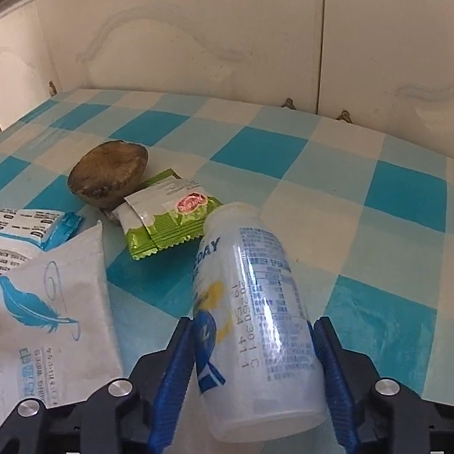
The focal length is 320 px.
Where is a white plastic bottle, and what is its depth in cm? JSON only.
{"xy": [257, 367], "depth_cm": 8.8}
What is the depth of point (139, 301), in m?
0.149
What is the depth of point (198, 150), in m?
0.234
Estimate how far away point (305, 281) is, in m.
0.157
